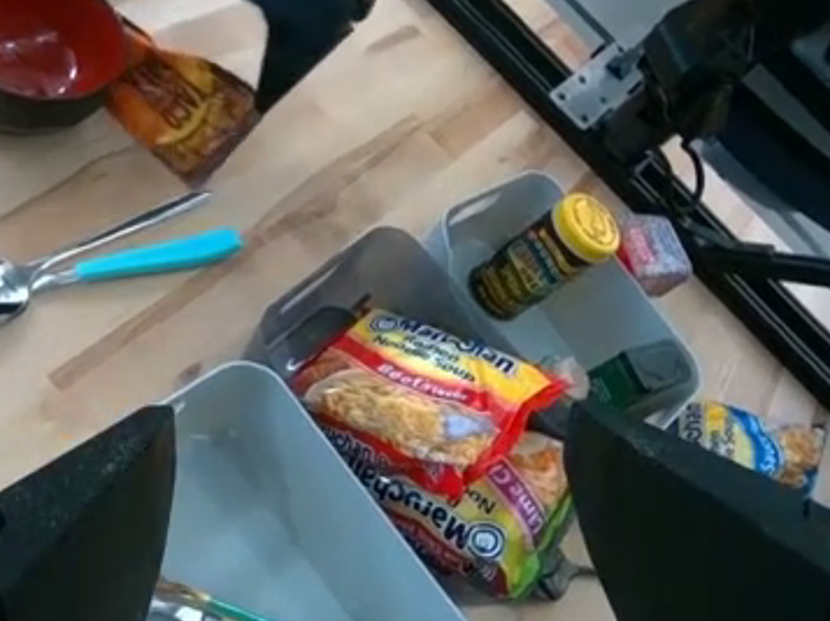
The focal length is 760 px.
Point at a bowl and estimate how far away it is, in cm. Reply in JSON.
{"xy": [24, 29], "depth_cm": 46.8}
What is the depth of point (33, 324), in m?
0.42
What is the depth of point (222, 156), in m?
0.52
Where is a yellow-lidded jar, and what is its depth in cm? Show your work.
Pixel: (570, 240)
Opposite edges: (525, 229), (561, 283)
Size in the image = √((561 − 525)² + (283 − 229)²) = 65 px
Actual size ≈ 4.5 cm
Depth = focal length × actual size / size in the image = 760 × 4.5 / 65 = 52.6 cm
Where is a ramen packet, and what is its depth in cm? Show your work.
Pixel: (177, 98)
Opposite edges: (133, 63), (233, 147)
Size in the image = √((233 − 133)² + (147 − 63)²) = 131 px
Actual size ≈ 8.3 cm
Depth = focal length × actual size / size in the image = 760 × 8.3 / 131 = 48.2 cm
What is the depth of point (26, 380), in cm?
40.1
